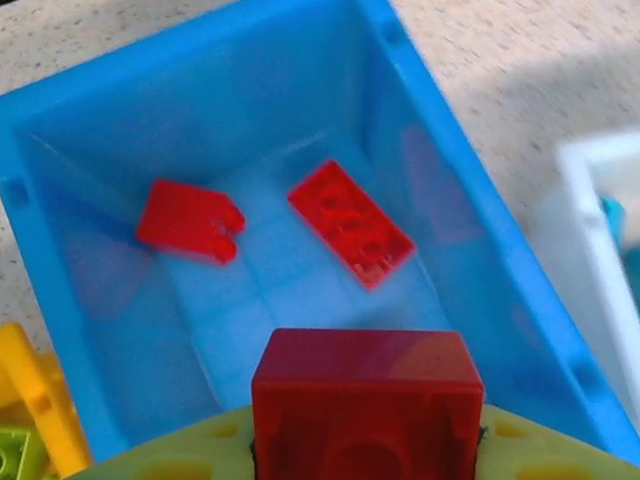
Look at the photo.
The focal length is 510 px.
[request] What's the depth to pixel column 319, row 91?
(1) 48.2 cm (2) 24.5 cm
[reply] 2
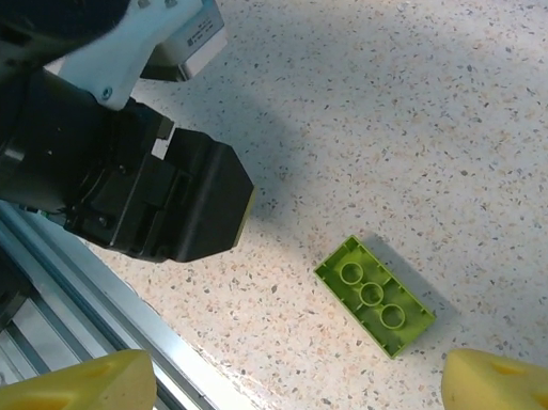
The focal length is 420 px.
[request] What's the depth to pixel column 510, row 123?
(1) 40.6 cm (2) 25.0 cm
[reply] 2
